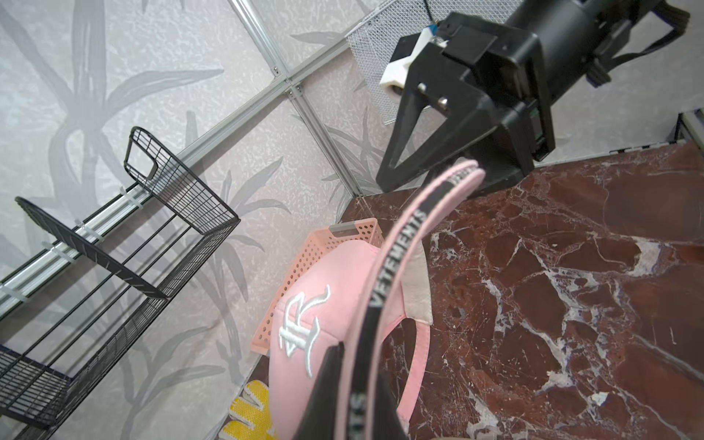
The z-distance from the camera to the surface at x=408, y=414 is 22.4 cm.
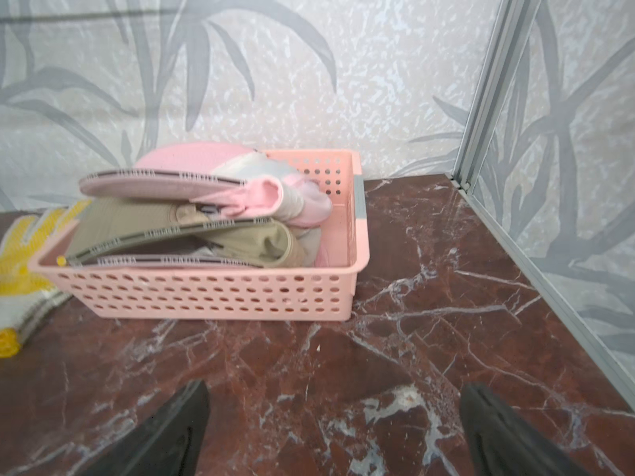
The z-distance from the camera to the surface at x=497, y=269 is 30.7 cm.
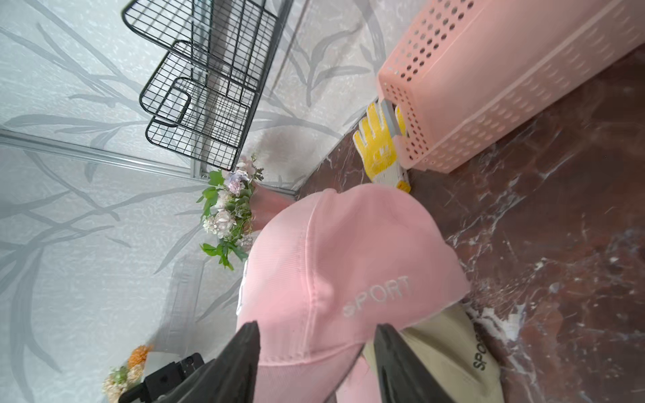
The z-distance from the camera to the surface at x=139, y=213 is 75.5 cm.
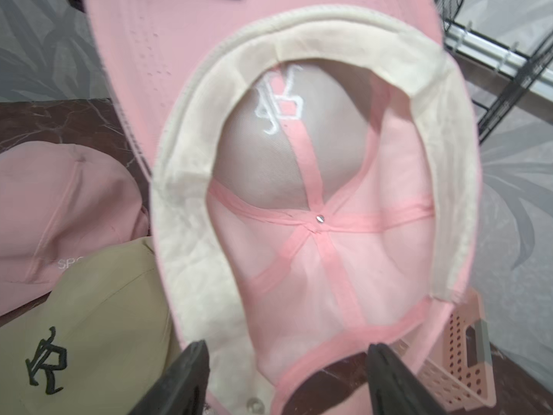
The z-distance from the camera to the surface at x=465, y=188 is 13.3 cm.
